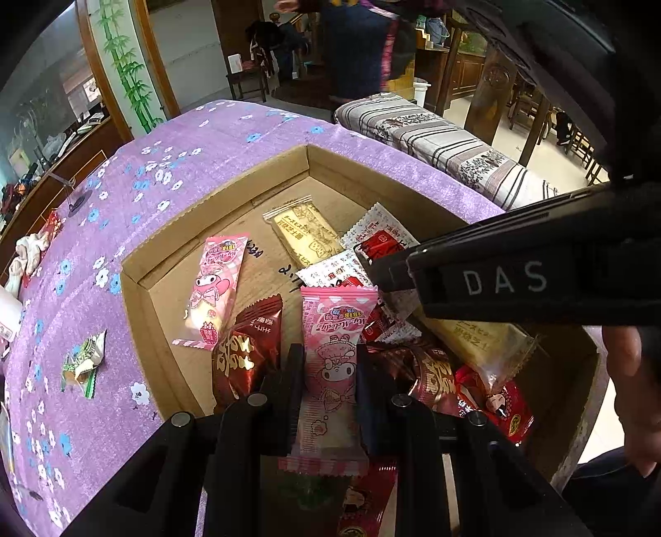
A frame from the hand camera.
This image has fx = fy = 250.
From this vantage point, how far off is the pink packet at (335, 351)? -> Around 0.112 m.
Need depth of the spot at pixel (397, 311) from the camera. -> It's 0.135 m away.
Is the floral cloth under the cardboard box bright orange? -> No, the floral cloth under the box is purple.
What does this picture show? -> A black gripper holds a pink wrapped packet over an open cardboard box of assorted wrapped snacks on a purple floral tablecloth, with a room in the background.
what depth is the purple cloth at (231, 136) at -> Its depth is about 0.328 m.
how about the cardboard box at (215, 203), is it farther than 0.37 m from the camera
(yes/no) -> no
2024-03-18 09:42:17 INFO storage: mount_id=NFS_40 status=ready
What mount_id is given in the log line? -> The mount_id is NFS_40.
